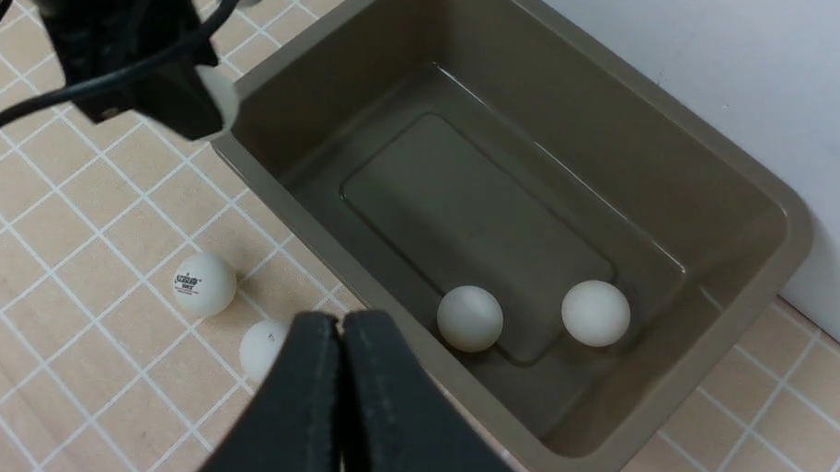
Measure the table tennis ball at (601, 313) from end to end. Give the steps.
Actual size ~ 3.9 cm
Endpoints: (562, 313), (629, 313)
Size in pixels = 629 - 562 = 67 px
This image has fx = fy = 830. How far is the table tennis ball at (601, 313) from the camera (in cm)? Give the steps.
Distance = focal length * actual size / size in pixels = 830 * 3.9 / 67 = 48.3 cm
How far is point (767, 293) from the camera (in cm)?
45.3
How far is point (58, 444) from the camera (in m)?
0.502
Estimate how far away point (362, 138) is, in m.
0.603
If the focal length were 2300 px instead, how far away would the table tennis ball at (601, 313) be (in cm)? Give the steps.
Distance = focal length * actual size / size in pixels = 2300 * 3.9 / 67 = 133.9 cm
